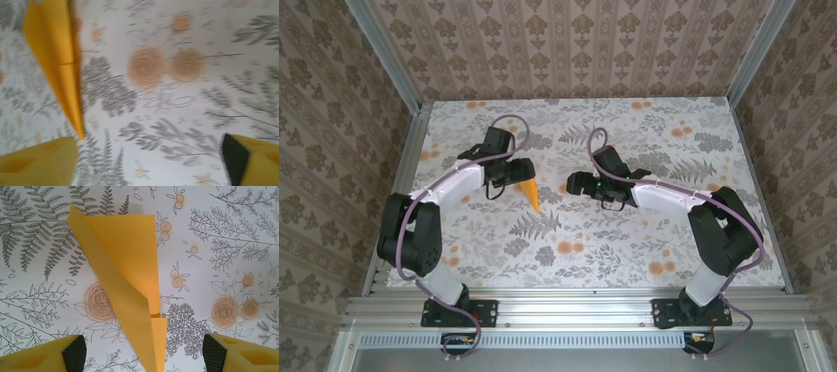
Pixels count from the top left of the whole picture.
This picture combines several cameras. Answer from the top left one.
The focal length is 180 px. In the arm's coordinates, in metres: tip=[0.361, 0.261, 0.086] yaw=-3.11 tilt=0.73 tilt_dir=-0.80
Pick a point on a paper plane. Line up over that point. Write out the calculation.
Paper plane: at (58, 56)
Where the gripper would land: (192, 121)
Gap right in the image ≈ -0.163 m
Gap up in the image ≈ 0.071 m
Image right, in the arm's axes = (cos(yaw), sin(yaw)) = (cos(-3.11), sin(-3.11)) = (-1.000, -0.032)
Image up, in the arm's axes = (-sin(yaw), cos(yaw)) = (0.032, -1.000)
Move = gap right * image right + gap up * image up = -0.163 * (-1.000, -0.032) + 0.071 * (0.032, -1.000) = (0.165, -0.066) m
New position = tip + move = (0.361, 0.261) + (0.165, -0.066) = (0.526, 0.195) m
Distance to move = sqrt(0.165^2 + (-0.066)^2) = 0.178 m
Already lined up (within 0.02 m)? 0.178 >= 0.02, so no
